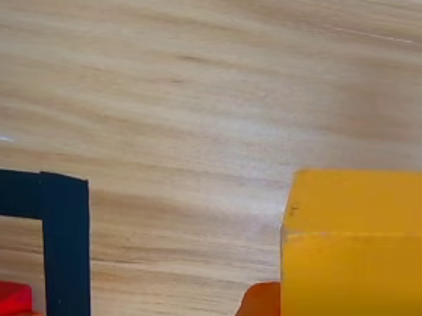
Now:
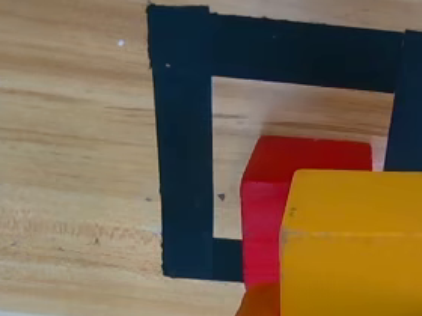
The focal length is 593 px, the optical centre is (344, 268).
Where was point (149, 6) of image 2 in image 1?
out of view
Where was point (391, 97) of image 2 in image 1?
[39, 222]
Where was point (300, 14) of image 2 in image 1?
out of view
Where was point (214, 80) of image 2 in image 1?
out of view
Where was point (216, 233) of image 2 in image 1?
out of view
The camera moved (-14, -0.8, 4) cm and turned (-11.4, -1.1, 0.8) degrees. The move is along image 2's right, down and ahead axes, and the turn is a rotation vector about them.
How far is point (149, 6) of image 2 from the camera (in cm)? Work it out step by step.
Match in image 1: out of view, so can't triangulate
Estimated depth ≈ 18.8 cm
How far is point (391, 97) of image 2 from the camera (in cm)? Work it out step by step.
Match in image 1: (39, 222)
Lens distortion: small
With the camera's turn undone = (39, 222) rotated by (11.4, 1.1, -0.8) degrees = (41, 105)
Parallax in x = 41 − 391 = -350 px
Pixels from centre = 41 − 344 = -303 px
Depth = (focal length × move right − pixels from centre × move ahead) / parallax = (593 × (-14) − (-303) × 4) / (-350) = (-8302 − (-1212)) / (-350) = -7090 / (-350) = 20.3 cm
